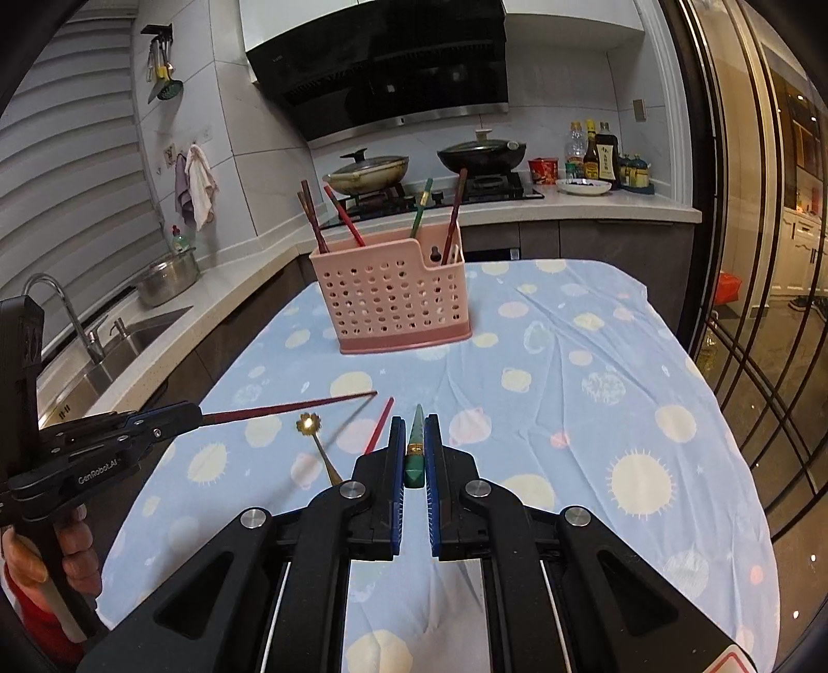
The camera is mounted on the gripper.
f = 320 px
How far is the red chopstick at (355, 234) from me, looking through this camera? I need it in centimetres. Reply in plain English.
The camera sees the red chopstick at (355, 234) at a depth of 40.1 cm.

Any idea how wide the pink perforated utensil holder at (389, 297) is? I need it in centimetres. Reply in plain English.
Side to side, the width of the pink perforated utensil holder at (389, 297) is about 17.7 cm.

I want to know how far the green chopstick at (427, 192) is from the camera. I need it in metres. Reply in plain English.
The green chopstick at (427, 192) is at a depth of 0.376 m.

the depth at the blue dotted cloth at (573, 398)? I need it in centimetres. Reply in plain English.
The depth of the blue dotted cloth at (573, 398) is 29.8 cm.

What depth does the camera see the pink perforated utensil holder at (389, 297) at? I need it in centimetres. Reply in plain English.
Seen from the camera, the pink perforated utensil holder at (389, 297) lies at a depth of 39.0 cm.

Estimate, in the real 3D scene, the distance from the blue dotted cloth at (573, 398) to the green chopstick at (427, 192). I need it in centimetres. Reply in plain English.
The real-world distance between the blue dotted cloth at (573, 398) and the green chopstick at (427, 192) is approximately 29.9 cm.

